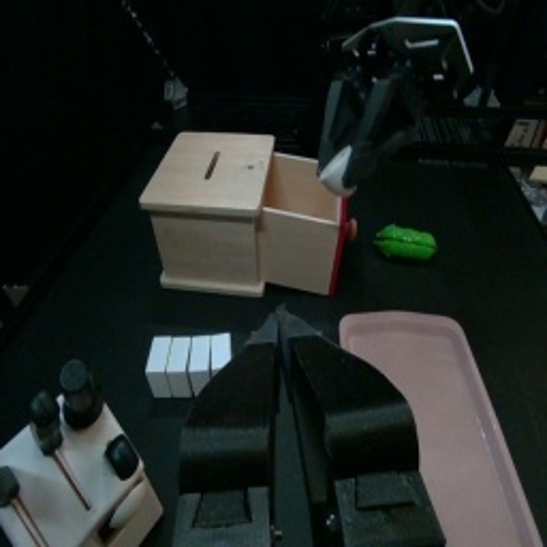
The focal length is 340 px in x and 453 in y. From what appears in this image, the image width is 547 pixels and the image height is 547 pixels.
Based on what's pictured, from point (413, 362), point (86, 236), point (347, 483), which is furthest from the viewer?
point (86, 236)

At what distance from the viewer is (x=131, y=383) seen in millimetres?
404

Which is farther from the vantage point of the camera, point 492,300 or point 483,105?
point 483,105

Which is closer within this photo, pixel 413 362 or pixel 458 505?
pixel 458 505

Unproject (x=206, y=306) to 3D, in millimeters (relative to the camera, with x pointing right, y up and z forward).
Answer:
(-95, -32, 473)

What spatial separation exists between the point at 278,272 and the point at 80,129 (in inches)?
15.48

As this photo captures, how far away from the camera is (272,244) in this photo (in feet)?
1.47

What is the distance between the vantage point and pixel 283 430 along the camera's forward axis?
36.9 cm

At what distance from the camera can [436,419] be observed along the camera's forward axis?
369mm

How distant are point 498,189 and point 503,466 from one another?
17.59 inches

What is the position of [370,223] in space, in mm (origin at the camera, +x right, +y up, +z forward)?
(167, 68, 578)

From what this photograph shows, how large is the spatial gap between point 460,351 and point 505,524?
0.477 feet

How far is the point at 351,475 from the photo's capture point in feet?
0.23

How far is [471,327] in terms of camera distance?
1.460ft

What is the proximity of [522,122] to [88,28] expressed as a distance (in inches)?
37.19

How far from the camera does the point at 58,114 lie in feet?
1.70

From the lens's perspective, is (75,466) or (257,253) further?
(257,253)

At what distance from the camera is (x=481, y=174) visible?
66.1cm

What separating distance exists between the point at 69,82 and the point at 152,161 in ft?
0.64

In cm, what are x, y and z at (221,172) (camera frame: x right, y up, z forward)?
(-7.2, 10.7, 45.7)

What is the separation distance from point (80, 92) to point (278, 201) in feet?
1.21

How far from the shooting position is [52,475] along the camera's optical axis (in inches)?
8.34

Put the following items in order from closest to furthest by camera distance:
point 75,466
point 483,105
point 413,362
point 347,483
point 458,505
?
point 347,483, point 75,466, point 458,505, point 413,362, point 483,105
